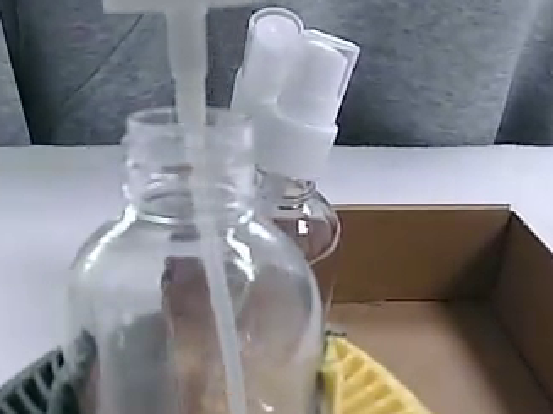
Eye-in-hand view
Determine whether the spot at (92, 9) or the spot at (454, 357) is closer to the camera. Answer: The spot at (454, 357)
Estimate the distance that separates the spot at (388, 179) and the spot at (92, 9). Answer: About 237 mm
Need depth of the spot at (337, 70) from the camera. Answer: About 247 mm
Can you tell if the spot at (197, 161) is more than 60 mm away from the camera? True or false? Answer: True
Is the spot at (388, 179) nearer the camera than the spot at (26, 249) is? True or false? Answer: False
